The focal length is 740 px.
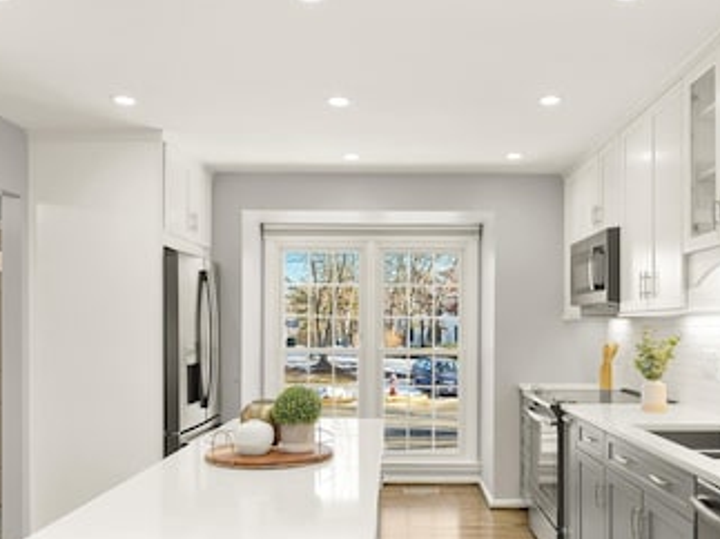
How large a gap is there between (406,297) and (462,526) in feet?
6.69

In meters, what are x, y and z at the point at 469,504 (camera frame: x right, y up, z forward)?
(0.82, -1.76, 5.40)

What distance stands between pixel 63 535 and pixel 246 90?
100 inches

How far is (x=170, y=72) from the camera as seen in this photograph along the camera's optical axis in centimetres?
345

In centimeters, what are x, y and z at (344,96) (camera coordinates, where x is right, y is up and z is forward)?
(-7, 84, 375)

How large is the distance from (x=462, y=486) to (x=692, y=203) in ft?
11.5

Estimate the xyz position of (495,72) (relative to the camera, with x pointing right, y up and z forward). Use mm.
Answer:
(609, 868, 3345)

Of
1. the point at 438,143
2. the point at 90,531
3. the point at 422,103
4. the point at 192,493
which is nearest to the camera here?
the point at 90,531

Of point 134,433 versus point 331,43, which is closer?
point 331,43

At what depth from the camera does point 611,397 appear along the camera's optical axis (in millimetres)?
4497

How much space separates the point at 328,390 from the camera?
6129mm

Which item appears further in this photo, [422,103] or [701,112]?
[422,103]

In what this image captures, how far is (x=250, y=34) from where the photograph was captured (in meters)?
2.98

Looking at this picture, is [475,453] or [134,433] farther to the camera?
[475,453]

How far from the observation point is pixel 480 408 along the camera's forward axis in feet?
19.9

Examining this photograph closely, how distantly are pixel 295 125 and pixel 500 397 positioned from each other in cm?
249

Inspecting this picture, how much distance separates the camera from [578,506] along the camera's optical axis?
366 cm

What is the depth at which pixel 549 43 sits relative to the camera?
3008 mm

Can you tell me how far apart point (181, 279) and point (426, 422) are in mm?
2580

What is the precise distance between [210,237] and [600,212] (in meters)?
2.72

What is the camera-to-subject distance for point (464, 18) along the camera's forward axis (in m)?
2.78

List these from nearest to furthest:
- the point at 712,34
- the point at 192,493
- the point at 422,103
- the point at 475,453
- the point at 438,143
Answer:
the point at 192,493 → the point at 712,34 → the point at 422,103 → the point at 438,143 → the point at 475,453

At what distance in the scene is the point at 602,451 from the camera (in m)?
3.25
